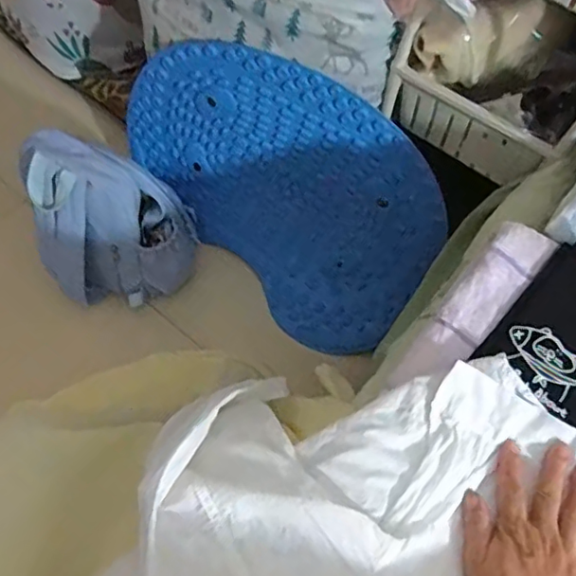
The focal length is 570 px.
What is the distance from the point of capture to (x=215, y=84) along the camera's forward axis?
0.924 metres

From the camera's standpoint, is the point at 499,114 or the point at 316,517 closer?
the point at 316,517

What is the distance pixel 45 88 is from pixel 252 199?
0.855 meters

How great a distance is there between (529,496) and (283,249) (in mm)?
700

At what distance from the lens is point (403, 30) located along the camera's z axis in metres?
0.755

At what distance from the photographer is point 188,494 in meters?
0.426

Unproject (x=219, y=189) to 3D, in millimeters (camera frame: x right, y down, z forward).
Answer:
(-134, -192, 1108)

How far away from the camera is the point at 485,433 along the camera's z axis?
20.01 inches

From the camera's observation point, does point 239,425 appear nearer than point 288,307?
Yes

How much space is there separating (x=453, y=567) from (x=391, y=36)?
0.645 m

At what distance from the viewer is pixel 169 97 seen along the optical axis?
3.277ft

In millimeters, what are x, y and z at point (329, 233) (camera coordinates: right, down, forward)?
(75, -99, 1032)

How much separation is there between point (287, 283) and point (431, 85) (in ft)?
1.520

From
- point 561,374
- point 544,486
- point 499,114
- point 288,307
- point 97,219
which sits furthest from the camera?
point 288,307

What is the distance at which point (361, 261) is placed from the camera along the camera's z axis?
1.018 meters

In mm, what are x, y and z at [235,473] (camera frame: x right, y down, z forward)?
(-40, 141, 432)

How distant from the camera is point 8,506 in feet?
1.445

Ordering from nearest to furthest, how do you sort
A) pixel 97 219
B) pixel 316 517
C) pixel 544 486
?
pixel 316 517 → pixel 544 486 → pixel 97 219

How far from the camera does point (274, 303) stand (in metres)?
1.124

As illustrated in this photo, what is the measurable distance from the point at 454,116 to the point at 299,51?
0.779 ft

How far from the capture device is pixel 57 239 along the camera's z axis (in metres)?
0.925

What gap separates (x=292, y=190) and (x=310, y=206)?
4.2cm

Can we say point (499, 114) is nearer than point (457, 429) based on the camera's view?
No
